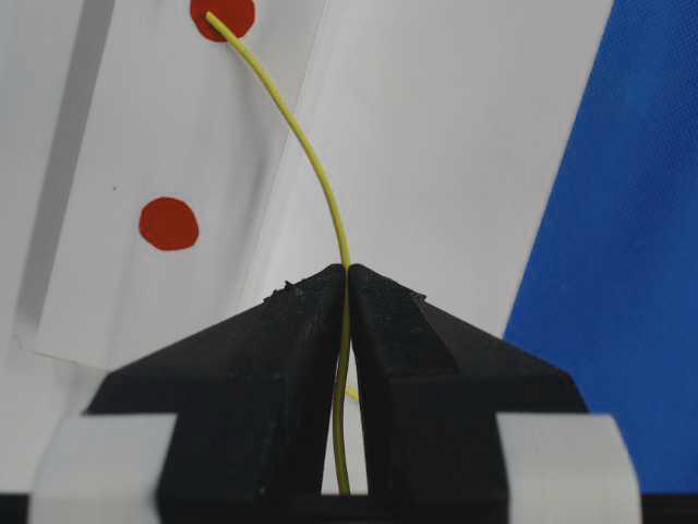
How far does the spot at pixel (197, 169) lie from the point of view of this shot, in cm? 19.6 cm
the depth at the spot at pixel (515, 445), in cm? 6.8 cm
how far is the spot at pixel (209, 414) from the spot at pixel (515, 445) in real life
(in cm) 3.1 cm
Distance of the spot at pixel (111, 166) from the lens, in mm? 194 mm
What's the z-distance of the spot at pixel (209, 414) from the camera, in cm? 7.1 cm
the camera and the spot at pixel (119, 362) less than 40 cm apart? Yes
